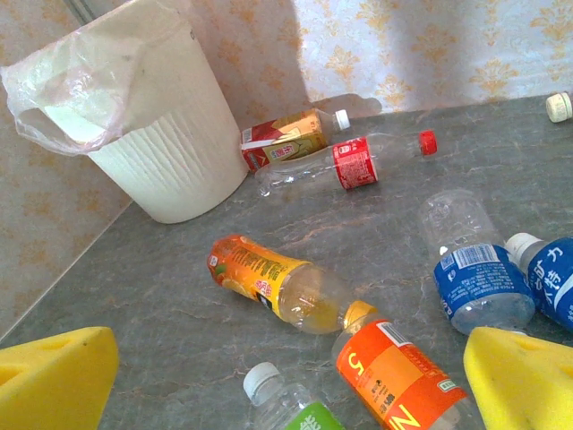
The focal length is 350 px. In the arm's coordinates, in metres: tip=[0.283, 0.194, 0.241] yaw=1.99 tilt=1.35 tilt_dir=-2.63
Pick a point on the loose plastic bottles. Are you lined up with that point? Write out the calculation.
Loose plastic bottles: at (277, 287)
Going straight down, the gripper lands: below the picture
Offset right in the picture ≈ -0.081 m
Offset up in the picture ≈ 0.162 m
Picture right, in the arm's axes = (cos(yaw), sin(yaw)) = (cos(1.99), sin(1.99)) = (-0.407, 0.913)
Picture up, in the arm's axes = (-sin(yaw), cos(yaw)) = (-0.913, -0.407)
Move = offset right × picture right + offset up × picture up = -0.081 × (-0.407, 0.913) + 0.162 × (-0.913, -0.407) = (-0.115, -0.140) m
New position = tip + move = (0.283, 0.194) + (-0.115, -0.140) = (0.168, 0.054) m
Distance to move = √((-0.115)² + (-0.140)²) = 0.181 m
Lined up (within 0.02 m)? 0.181 ≥ 0.02, so no
